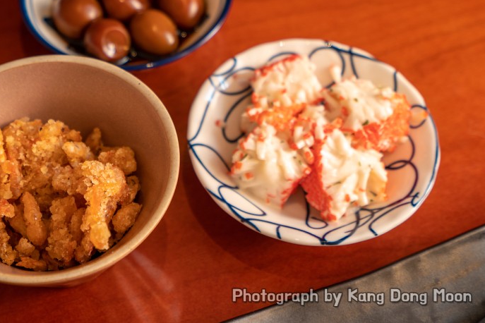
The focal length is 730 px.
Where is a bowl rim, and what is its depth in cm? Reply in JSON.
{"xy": [66, 272], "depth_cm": 29.4}
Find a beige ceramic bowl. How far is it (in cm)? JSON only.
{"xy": [44, 101], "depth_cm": 35.8}
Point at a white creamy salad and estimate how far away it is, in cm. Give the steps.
Location: (317, 137)
Opposite edges: (243, 136), (404, 136)
Size in the image = 404 - 243 = 161 px
Actual size ≈ 8.2 cm
Depth = focal length * actual size / size in the image = 730 * 8.2 / 161 = 37.2 cm
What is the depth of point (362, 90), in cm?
38.5
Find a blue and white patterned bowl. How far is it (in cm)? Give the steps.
Location: (298, 212)
Opposite edges: (190, 117), (433, 180)
Size in the image = sqrt((433 - 190)^2 + (180 - 117)^2) = 251 px
Actual size ≈ 13.0 cm
Depth = focal length * actual size / size in the image = 730 * 13.0 / 251 = 37.8 cm
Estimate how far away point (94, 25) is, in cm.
42.5
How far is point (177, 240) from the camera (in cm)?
37.0
